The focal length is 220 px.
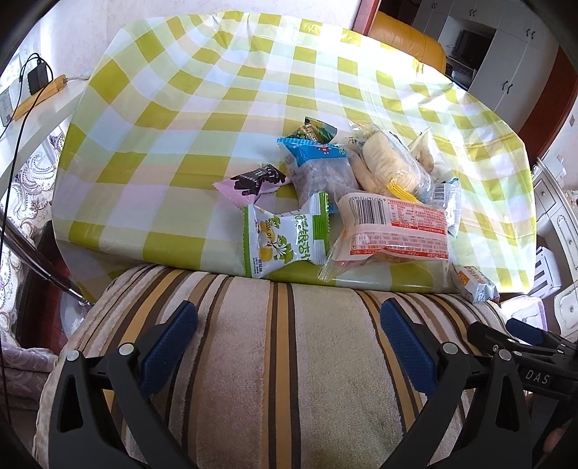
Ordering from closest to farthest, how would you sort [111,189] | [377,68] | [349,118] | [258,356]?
1. [258,356]
2. [111,189]
3. [349,118]
4. [377,68]

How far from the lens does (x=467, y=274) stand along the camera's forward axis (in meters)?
0.18

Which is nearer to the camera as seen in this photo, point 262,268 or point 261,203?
point 262,268

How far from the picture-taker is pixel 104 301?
0.13 metres

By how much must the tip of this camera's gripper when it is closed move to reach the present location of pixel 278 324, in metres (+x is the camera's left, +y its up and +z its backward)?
(0.006, -0.013, 0.010)

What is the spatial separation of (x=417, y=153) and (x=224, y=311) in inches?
11.73

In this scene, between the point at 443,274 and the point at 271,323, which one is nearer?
the point at 271,323

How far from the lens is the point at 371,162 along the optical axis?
0.645 feet

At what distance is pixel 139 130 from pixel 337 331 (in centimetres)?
34.4

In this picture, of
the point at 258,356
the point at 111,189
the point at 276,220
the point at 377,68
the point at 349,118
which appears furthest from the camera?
the point at 377,68

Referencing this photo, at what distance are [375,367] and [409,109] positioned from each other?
1.915ft

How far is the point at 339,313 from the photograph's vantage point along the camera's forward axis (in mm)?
133

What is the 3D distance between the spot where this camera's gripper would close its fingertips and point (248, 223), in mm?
62

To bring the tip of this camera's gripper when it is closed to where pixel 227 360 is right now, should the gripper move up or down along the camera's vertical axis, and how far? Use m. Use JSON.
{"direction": "down", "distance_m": 0.025}

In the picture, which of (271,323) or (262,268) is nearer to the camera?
(271,323)

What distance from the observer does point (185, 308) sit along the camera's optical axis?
0.330 ft

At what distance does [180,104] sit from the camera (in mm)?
288

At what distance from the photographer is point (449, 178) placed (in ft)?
0.71

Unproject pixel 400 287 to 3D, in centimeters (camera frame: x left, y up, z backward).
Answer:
(-10.6, -4.6, -19.3)

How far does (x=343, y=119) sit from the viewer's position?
1.138ft

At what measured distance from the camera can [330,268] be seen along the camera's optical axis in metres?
0.18

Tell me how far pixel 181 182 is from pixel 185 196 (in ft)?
0.07

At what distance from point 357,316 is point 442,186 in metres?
0.19

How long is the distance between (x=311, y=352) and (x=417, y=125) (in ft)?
1.75

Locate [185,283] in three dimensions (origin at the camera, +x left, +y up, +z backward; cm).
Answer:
(7.4, -3.1, -14.4)

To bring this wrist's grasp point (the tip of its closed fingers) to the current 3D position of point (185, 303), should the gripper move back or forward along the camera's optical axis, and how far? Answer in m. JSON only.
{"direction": "back", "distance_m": 0.027}

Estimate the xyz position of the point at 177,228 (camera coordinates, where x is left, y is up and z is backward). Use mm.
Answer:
(101, 11, -182)
